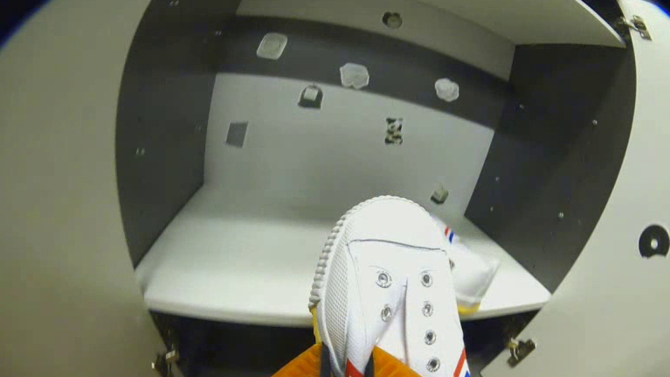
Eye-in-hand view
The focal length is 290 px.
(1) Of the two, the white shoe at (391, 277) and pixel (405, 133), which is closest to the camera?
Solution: The white shoe at (391, 277).
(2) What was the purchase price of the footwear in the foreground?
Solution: The photo cannot show that.
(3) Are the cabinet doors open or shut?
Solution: They are open.
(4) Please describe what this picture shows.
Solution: A white shoe with metal eyelets is held by an orange gripper in front of an open cabinet with a white shelf and dark side panels, where another white shoe rests.
